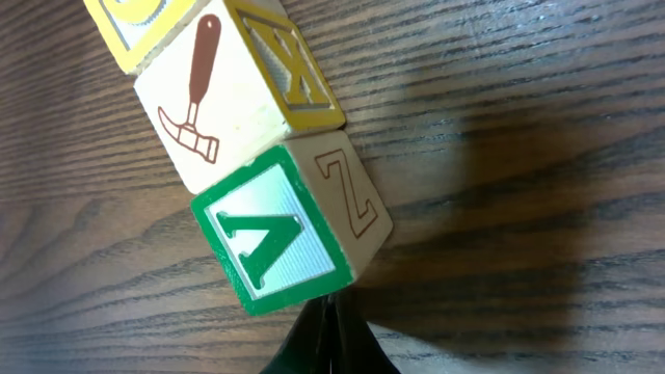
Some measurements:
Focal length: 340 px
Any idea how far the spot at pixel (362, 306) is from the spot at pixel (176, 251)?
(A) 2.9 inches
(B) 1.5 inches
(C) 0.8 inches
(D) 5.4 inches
(A)
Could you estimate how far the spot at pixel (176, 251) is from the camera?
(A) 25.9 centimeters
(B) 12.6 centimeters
(B)
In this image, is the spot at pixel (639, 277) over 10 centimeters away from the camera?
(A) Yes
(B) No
(B)
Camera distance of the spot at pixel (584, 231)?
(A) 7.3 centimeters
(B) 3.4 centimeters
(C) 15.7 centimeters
(A)
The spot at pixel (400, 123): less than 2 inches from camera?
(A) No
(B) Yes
(A)
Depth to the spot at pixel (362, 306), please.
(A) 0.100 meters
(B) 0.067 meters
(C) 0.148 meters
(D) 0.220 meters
(A)
